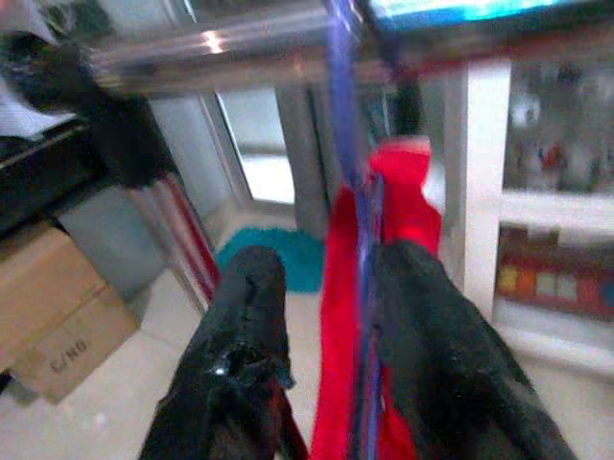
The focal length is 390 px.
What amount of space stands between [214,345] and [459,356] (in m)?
0.039

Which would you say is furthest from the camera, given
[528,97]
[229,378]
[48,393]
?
[48,393]

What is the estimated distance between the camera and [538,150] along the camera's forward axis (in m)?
0.618

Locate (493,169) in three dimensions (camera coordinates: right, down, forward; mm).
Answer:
(312, -95, 648)

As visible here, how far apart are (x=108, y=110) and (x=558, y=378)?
3.309 ft

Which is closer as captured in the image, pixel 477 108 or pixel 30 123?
pixel 477 108

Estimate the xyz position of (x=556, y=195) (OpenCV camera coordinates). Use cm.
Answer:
(40.7, -4.9, 63.1)

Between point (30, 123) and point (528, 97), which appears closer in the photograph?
point (528, 97)

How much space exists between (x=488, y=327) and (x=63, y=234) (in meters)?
1.226

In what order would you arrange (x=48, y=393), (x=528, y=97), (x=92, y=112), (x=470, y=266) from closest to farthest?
(x=92, y=112) < (x=528, y=97) < (x=470, y=266) < (x=48, y=393)

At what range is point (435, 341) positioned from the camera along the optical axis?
2.48 inches

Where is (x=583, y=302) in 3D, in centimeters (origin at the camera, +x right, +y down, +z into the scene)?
(58.0, 16.1, 81.1)

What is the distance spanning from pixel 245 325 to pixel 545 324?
0.965 metres

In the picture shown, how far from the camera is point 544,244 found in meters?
0.760

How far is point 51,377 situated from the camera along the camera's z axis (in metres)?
1.073

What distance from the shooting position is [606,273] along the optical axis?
748 millimetres

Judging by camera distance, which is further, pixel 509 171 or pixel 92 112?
pixel 509 171

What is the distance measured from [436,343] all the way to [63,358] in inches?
51.15

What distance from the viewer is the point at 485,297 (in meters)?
0.832

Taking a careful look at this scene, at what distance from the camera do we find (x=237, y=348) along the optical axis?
0.064m

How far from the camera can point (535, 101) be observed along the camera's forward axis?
1.909 ft

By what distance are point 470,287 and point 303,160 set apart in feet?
1.750

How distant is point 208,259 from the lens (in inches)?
7.90
